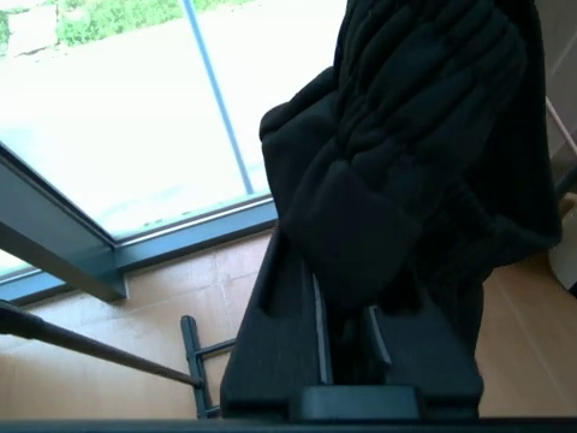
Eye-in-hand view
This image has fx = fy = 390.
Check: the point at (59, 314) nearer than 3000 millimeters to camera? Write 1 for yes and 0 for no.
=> 1
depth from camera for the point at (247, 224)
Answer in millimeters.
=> 1212 millimeters
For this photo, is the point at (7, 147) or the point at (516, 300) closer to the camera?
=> the point at (7, 147)
